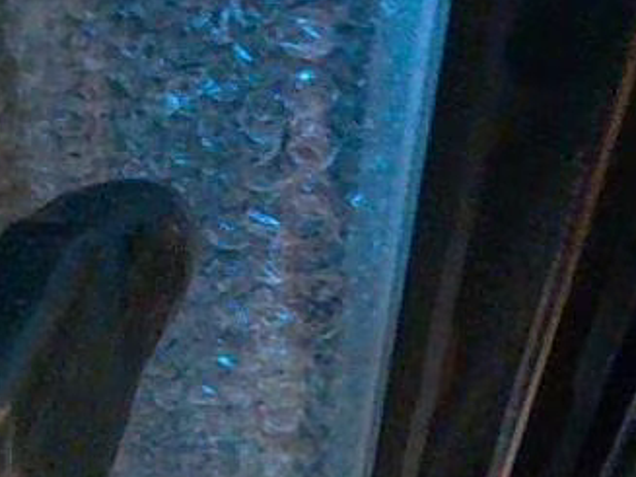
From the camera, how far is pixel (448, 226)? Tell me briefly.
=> Estimated at 13.8 cm.
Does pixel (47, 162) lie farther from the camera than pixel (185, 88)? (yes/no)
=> Yes.
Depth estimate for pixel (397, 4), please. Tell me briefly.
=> The depth is 11.5 cm.
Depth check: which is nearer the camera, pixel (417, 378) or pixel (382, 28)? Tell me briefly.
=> Pixel (382, 28).
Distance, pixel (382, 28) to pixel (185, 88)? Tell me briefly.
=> Roughly 3.7 cm in a straight line.
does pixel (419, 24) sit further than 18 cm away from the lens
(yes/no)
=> No.
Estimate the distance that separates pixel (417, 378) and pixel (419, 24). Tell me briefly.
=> Somewhere around 7.8 cm.
